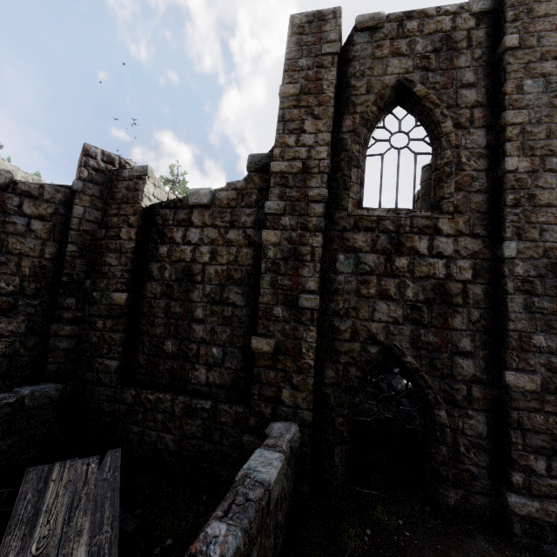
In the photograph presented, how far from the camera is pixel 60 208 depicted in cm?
713

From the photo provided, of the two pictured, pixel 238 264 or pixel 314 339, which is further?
pixel 238 264

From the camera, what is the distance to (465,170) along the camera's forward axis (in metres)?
5.82

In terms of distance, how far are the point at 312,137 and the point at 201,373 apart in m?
6.01

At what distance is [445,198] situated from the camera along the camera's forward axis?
19.3 ft

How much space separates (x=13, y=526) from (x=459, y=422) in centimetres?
748

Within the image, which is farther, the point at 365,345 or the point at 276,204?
the point at 276,204

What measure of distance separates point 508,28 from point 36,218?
1133 cm

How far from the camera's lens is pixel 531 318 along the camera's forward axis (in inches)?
194

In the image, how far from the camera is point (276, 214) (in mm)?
6223

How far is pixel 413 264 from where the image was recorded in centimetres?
577

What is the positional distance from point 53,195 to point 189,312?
181 inches

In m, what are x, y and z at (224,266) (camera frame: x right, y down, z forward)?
(-1.31, -0.28, 6.71)

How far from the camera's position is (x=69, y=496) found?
15.0 feet

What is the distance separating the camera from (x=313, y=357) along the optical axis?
5.63 metres

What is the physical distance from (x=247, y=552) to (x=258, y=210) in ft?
19.3

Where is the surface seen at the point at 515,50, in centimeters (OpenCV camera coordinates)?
(480, -460, 563)

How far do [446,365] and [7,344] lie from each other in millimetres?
9594

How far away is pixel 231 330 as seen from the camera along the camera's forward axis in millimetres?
6480

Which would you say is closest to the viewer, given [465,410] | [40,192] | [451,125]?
[465,410]

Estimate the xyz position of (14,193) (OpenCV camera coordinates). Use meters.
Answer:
(-6.24, -2.00, 6.57)

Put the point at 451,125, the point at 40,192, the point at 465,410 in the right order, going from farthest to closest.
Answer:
1. the point at 40,192
2. the point at 451,125
3. the point at 465,410

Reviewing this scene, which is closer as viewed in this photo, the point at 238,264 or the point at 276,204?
the point at 276,204
